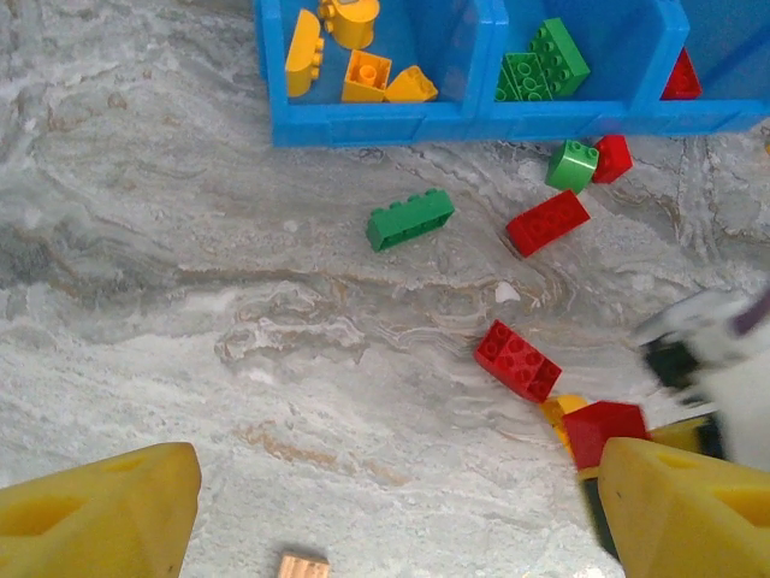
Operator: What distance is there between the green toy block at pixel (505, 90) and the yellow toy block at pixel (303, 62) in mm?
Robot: 180mm
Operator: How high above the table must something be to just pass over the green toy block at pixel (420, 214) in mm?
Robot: 32mm
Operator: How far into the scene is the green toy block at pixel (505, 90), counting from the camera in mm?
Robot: 422mm
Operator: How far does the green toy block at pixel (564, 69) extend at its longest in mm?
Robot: 66mm
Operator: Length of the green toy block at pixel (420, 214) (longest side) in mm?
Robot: 68mm
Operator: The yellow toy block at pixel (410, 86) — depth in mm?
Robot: 387mm
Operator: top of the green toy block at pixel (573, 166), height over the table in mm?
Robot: 32mm
